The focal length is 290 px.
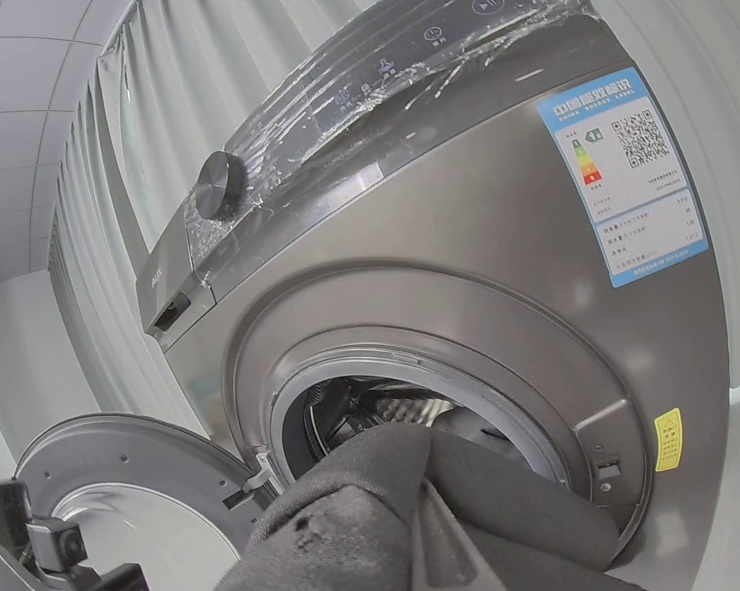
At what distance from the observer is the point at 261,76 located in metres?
0.82

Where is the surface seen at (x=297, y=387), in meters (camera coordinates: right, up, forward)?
(-0.069, -0.085, 0.261)

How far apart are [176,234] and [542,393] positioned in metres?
0.38

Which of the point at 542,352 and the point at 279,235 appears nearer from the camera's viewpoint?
the point at 542,352

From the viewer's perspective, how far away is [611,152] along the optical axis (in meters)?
0.12

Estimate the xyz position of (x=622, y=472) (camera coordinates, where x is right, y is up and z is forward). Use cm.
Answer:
(18.7, -12.9, 14.5)

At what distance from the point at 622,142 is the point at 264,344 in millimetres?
315

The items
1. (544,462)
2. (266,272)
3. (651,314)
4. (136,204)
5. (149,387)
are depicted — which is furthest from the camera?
(149,387)

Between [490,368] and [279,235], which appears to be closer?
[490,368]

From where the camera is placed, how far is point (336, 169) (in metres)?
0.19

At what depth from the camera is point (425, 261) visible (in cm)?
18.0

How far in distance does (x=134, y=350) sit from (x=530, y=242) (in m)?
1.85

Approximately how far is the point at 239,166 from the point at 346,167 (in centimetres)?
10.2

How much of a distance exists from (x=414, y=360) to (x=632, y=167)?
0.18m

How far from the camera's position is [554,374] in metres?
0.16

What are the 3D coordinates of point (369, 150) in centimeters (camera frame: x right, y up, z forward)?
(-0.1, 9.1, 17.4)

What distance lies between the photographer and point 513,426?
17.8cm

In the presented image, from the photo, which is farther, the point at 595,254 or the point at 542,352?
the point at 542,352

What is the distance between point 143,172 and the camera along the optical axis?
1102 millimetres

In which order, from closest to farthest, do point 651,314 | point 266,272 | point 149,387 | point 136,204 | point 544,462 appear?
point 651,314
point 544,462
point 266,272
point 136,204
point 149,387

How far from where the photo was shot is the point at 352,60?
0.549 feet

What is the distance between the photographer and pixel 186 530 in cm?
26.5

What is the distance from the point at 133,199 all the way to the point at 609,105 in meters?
1.69
